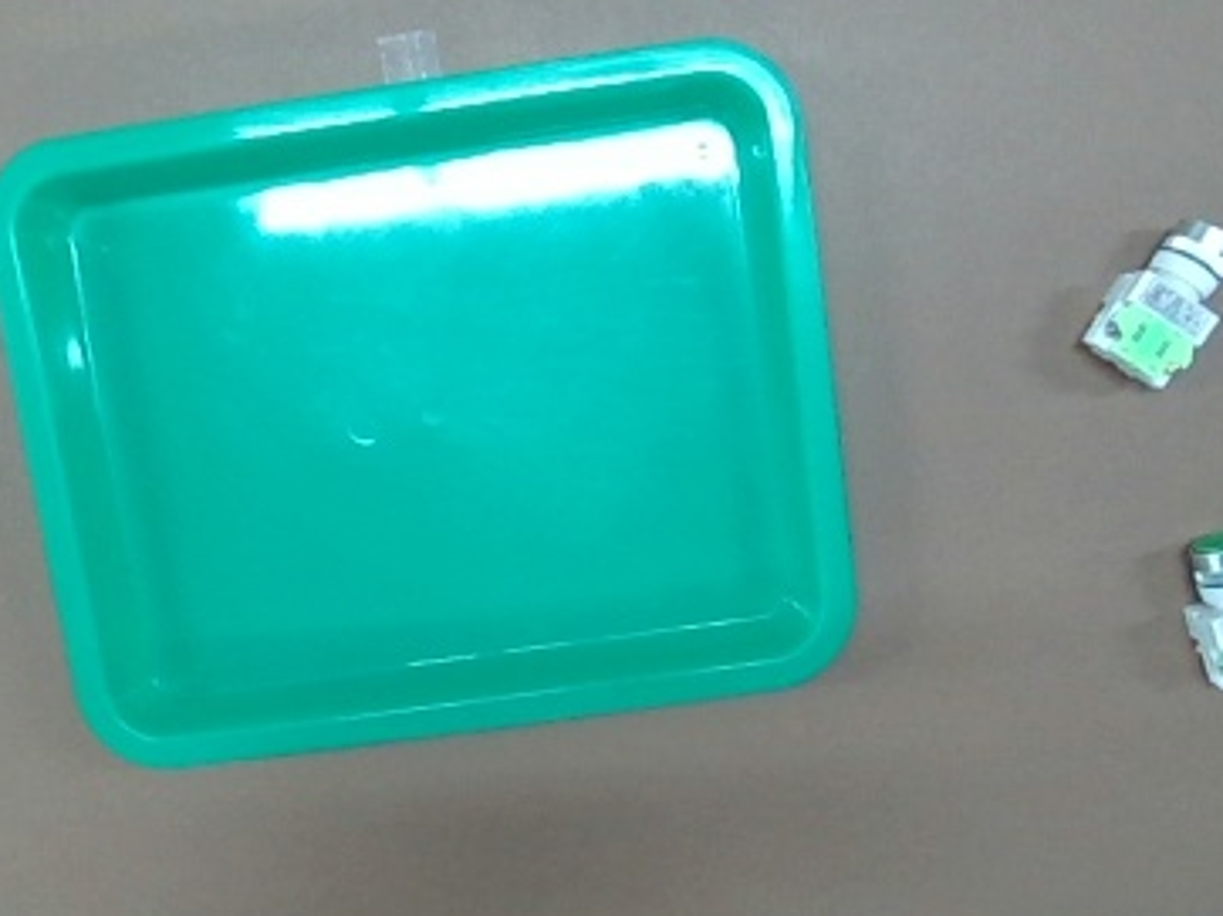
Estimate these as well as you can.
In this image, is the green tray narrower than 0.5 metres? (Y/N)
Y.
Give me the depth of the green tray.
0.559 metres.
